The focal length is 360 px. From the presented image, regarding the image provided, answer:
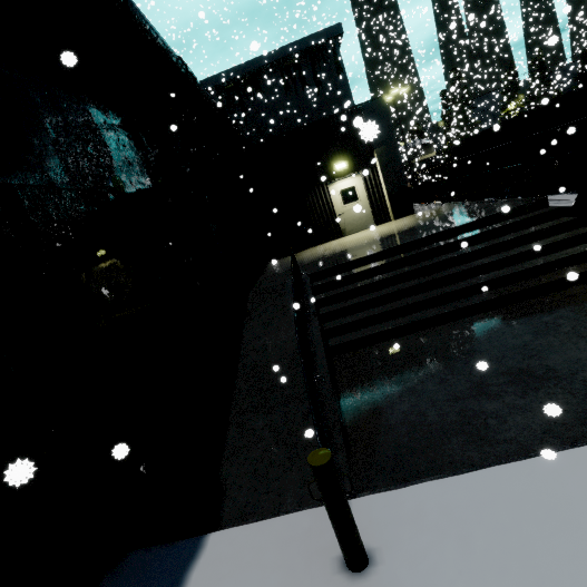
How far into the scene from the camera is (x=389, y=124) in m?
15.0

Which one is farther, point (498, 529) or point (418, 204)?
point (418, 204)

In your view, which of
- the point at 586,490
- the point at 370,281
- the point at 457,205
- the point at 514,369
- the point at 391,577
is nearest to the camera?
the point at 391,577

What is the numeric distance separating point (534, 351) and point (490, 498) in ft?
10.2

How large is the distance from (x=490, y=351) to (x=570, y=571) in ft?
12.4

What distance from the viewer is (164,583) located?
3.70 meters

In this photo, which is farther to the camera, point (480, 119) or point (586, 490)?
point (480, 119)

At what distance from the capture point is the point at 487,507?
3428 millimetres

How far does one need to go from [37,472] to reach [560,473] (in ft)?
17.2

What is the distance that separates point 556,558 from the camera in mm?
2852

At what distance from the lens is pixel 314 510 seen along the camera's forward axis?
3.99m

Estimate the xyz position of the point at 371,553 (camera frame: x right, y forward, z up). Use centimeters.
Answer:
(72, 333, -241)

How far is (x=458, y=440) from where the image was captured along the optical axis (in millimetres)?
4443

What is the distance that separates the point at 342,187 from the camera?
52.2 ft

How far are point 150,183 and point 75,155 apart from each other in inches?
130

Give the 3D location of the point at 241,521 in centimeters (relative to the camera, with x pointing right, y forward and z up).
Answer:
(-63, 427, -275)

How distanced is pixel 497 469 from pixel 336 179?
545 inches

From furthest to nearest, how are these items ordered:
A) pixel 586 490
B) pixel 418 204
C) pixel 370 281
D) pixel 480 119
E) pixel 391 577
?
pixel 480 119 → pixel 418 204 → pixel 370 281 → pixel 586 490 → pixel 391 577

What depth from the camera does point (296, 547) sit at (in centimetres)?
362

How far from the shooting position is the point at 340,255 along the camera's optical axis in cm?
1150

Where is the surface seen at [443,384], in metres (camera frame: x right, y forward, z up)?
(2.34, 5.64, -1.42)

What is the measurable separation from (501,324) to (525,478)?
3.92 meters

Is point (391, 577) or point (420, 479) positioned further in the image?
point (420, 479)
